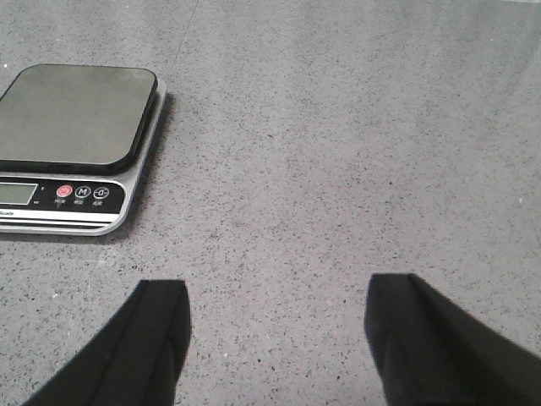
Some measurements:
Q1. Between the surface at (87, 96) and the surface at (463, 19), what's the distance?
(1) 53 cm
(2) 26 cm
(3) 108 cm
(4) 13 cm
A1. 1

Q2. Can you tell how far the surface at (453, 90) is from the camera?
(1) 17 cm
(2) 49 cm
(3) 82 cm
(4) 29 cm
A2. 2

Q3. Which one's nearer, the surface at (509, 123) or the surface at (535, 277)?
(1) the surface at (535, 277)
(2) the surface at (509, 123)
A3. 1

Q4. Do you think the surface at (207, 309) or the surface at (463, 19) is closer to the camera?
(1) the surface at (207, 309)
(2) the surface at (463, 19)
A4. 1

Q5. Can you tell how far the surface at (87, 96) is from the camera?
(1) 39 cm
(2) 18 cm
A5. 1

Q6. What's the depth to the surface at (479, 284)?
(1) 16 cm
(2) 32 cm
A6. 2

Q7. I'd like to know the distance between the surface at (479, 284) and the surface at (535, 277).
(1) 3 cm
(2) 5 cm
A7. 2

